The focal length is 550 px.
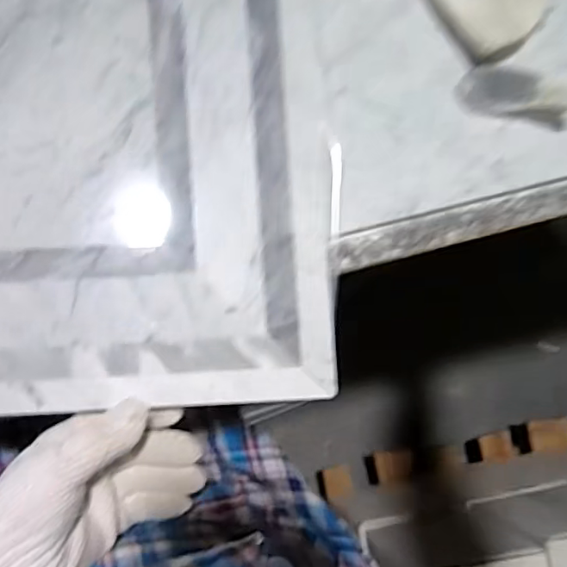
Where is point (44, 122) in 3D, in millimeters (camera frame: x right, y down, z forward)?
(-152, -100, 326)

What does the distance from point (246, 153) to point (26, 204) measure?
141 millimetres

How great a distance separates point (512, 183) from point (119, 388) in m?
0.284

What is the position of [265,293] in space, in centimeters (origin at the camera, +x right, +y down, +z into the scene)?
(-1.6, 0.7, 34.1)

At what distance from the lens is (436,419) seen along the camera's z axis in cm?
124.4

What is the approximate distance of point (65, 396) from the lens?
30.9cm

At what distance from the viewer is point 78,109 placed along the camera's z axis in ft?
1.091

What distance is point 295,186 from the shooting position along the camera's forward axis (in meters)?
0.359

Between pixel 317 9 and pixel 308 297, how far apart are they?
0.186 metres

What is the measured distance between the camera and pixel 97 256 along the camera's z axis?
0.323 meters

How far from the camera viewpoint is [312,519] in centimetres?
39.5

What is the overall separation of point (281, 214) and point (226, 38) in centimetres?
11.6

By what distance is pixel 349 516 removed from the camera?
924 millimetres

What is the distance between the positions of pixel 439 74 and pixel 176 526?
343 millimetres

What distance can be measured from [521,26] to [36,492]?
399 millimetres

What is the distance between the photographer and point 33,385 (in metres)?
0.305

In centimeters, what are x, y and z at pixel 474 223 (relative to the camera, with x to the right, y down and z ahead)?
(11.7, -3.7, 40.9)

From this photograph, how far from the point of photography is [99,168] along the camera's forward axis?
332 mm
